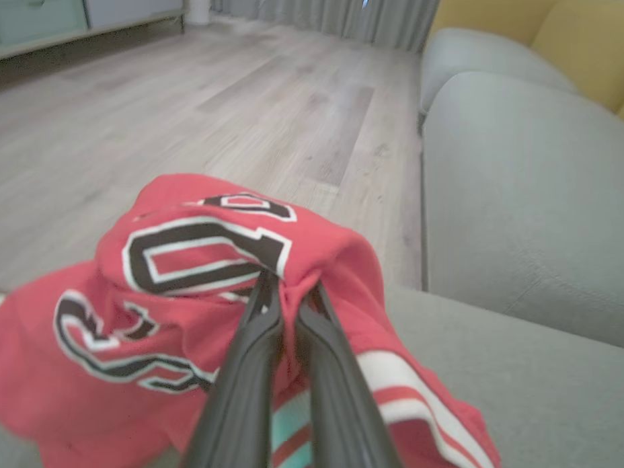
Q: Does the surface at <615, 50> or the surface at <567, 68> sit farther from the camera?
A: the surface at <567, 68>
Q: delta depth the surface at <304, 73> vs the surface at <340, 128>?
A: 1.8 feet
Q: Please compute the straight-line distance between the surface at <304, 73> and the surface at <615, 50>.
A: 4.9 feet
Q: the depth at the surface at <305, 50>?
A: 8.3 feet
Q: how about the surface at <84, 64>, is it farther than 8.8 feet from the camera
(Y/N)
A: N
